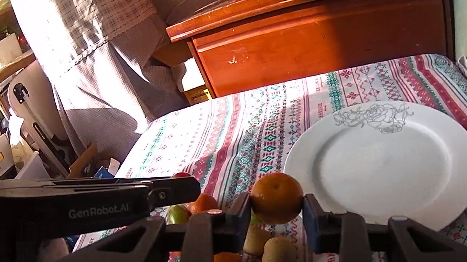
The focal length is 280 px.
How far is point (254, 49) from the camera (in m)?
0.445
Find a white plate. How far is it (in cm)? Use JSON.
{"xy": [378, 160], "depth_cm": 27.3}
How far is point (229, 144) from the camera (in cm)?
38.2
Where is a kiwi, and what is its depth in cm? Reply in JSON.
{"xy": [279, 256], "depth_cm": 20.2}
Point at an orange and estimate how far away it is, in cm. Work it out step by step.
Location: (275, 196)
Edges: (276, 172), (276, 223)
Size in pixels = 223 - 172 = 51 px
Actual size ~ 2.7 cm
Depth = focal length * actual size / size in pixels = 280 * 2.7 / 51 = 14.8 cm
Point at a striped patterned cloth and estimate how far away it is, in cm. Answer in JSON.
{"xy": [250, 118], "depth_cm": 42.1}
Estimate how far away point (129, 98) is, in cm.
59.2
